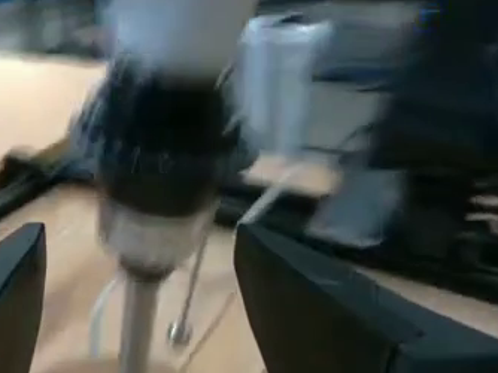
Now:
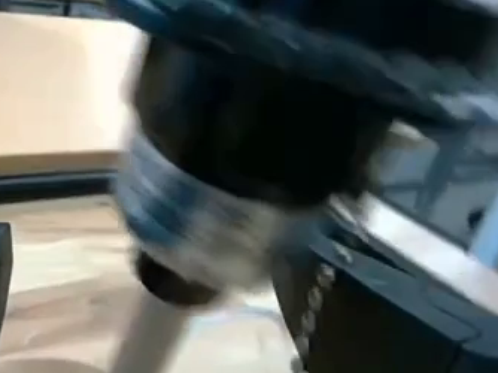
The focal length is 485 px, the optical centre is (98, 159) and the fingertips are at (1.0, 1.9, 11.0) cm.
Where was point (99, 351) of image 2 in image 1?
[59, 351]
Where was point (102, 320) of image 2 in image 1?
[51, 322]
